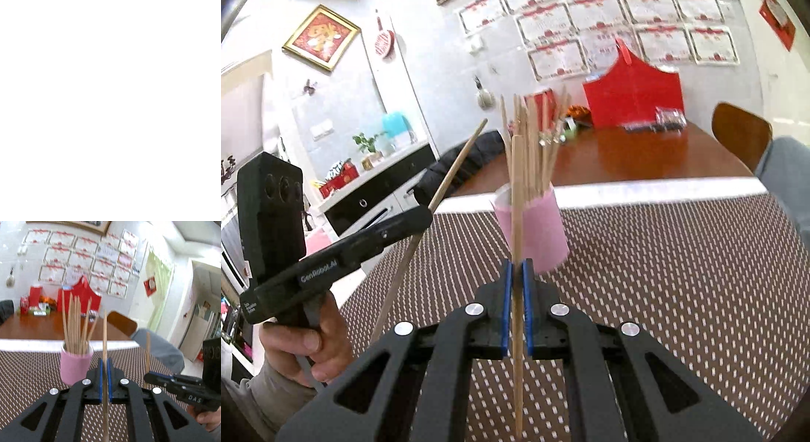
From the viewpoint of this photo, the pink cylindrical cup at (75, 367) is 22.5 centimetres away.
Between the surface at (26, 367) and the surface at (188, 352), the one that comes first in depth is the surface at (26, 367).
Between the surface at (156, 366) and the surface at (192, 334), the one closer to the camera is the surface at (156, 366).
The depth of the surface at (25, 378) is 19.4 centimetres.
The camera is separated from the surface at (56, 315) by 72.1 centimetres.
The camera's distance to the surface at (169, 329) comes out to 196.5 centimetres.
